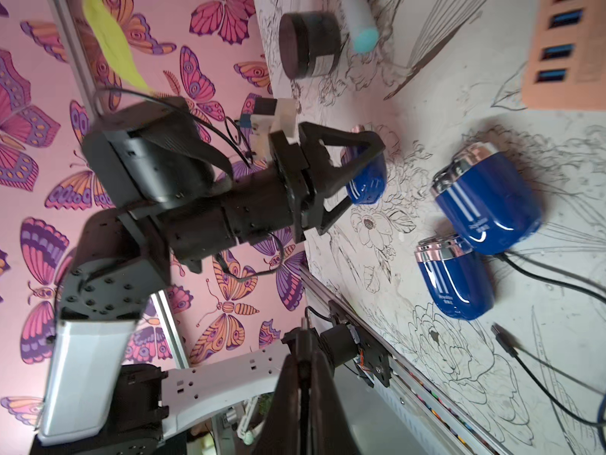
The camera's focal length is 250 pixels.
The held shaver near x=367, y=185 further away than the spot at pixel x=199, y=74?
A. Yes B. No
B
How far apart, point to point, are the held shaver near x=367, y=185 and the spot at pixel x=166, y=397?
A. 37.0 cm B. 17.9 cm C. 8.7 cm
A
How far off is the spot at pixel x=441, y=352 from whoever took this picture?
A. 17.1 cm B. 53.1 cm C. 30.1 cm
C
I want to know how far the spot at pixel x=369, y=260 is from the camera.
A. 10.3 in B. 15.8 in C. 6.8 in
B
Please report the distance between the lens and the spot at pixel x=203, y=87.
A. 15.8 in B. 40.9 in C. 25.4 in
C
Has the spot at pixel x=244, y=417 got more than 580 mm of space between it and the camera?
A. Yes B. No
B
